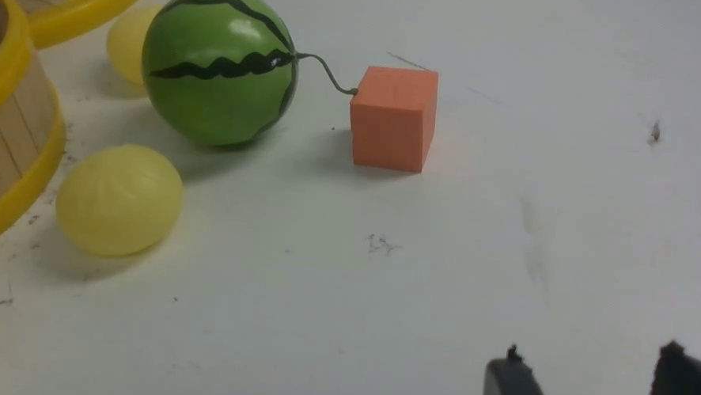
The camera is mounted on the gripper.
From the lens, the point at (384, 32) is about 46 cm away.
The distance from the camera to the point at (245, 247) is 33 cm.
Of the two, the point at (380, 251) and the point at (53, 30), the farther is the point at (53, 30).
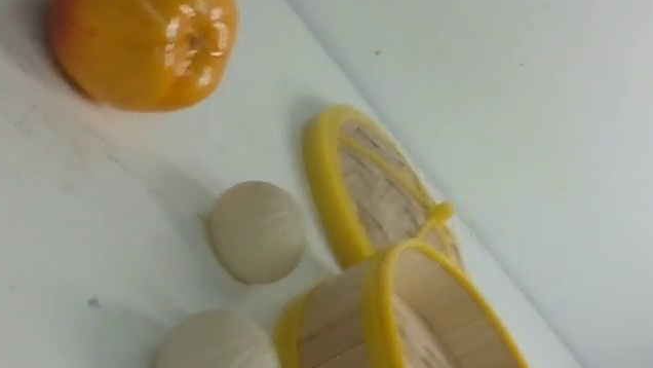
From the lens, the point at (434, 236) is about 66 cm away.
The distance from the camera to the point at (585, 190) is 87 cm.
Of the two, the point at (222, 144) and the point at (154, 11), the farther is the point at (222, 144).
